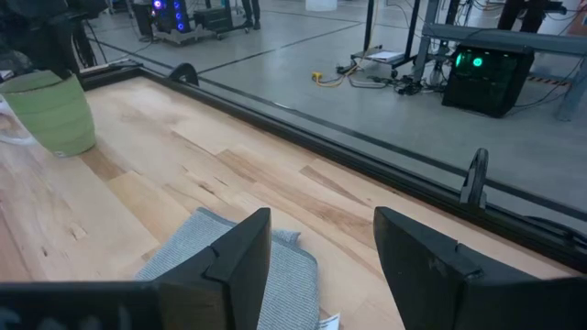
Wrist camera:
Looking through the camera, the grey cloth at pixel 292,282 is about 24 centimetres away.
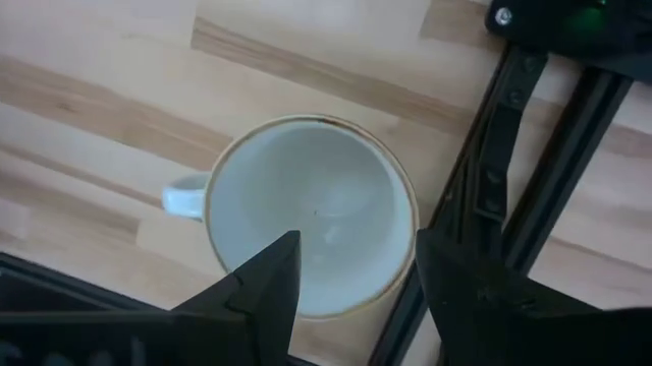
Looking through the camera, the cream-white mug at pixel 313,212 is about 25 centimetres away.
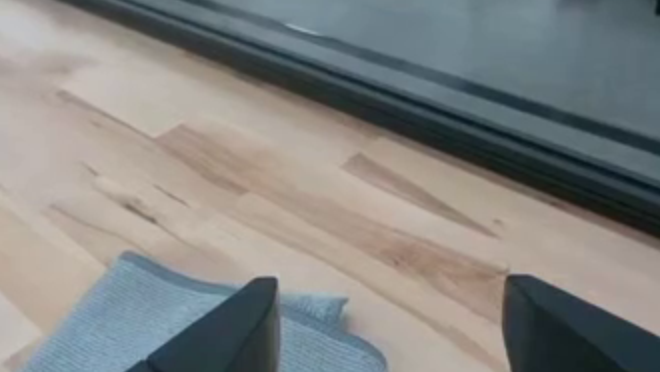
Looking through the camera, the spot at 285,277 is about 32 centimetres away.
